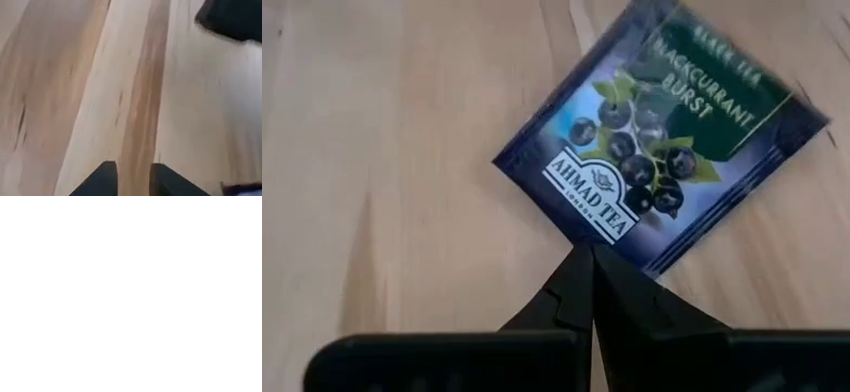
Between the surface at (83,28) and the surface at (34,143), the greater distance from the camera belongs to the surface at (83,28).
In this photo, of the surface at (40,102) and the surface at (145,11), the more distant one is the surface at (145,11).
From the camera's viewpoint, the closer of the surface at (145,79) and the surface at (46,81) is the surface at (46,81).
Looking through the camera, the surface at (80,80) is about 17.2 cm away.
